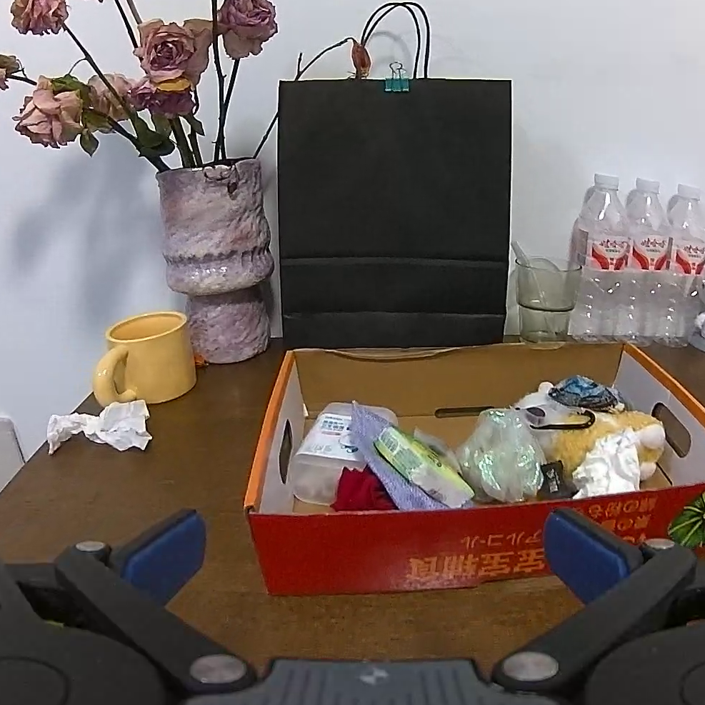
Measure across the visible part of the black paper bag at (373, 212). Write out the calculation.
True span ~ 25.3 cm
Endpoints: (278, 212), (510, 212)
Span in pixels = 510 - 278 = 232 px
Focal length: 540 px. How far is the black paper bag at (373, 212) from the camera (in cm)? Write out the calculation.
Depth = focal length * true span / span in pixels = 540 * 25.3 / 232 = 58.9 cm
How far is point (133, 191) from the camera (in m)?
0.67
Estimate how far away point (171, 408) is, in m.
0.54
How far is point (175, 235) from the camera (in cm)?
56.7
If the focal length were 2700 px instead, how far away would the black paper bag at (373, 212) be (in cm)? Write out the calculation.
Depth = focal length * true span / span in pixels = 2700 * 25.3 / 232 = 294.4 cm
